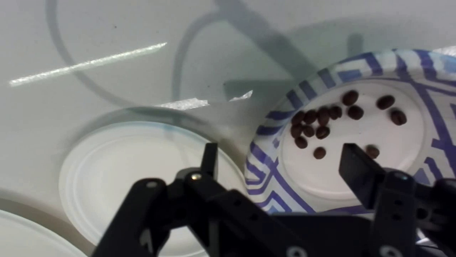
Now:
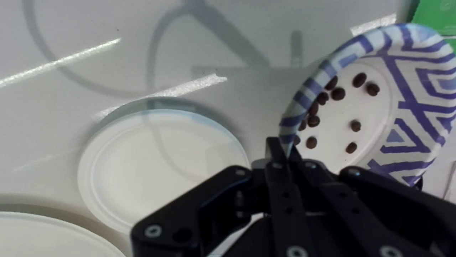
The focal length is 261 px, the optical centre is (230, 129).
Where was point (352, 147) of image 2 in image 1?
hidden
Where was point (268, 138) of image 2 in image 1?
moved
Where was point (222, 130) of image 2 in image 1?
[222, 155]
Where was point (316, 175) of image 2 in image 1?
on the gripper
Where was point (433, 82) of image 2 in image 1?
out of view
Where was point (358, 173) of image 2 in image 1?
on the gripper
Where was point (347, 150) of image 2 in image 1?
hidden
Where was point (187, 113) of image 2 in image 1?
[183, 130]
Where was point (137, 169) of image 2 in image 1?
[125, 183]
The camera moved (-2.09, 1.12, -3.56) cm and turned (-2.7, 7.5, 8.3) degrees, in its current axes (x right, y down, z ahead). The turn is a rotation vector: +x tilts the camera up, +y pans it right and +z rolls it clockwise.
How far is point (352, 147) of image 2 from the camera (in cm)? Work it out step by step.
Match in image 1: hidden, so can't triangulate
Depth: about 21.9 cm
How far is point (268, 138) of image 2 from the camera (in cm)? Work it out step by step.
Match in image 1: it moved, so can't triangulate
Depth: about 16.6 cm
